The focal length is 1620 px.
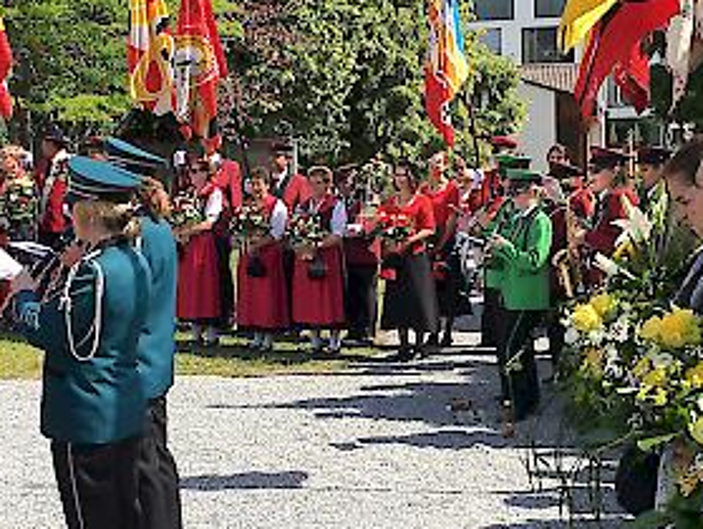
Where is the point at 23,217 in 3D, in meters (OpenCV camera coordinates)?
(-3.44, -0.49, 17.19)

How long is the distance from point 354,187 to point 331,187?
0.78 metres

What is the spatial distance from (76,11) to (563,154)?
55.3ft

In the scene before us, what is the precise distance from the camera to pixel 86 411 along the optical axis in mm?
6615

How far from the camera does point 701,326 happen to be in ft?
15.3

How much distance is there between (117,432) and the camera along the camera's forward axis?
6.68 meters

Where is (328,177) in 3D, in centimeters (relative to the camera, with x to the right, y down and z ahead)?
(-25, -98, 1845)

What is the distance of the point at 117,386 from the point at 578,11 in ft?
8.40

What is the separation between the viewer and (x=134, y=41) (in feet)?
62.4

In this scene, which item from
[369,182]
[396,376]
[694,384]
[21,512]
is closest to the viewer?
[694,384]

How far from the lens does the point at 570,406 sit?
5.23 m

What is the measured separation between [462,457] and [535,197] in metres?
2.69

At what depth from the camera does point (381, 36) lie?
130 ft

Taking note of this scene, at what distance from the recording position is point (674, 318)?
4624mm

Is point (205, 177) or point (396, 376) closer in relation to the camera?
point (396, 376)

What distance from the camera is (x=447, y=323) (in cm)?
1847

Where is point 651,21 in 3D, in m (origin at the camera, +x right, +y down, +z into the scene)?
(1.33, -1.08, 7.22)

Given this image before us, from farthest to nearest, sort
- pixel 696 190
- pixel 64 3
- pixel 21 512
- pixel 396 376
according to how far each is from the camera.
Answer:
pixel 64 3, pixel 396 376, pixel 21 512, pixel 696 190

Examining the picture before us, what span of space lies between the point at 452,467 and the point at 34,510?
2.95 m

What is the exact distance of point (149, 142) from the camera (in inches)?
1349

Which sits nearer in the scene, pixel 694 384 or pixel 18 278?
pixel 694 384

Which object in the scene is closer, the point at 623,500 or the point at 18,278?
the point at 623,500

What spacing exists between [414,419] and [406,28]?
28.7 metres
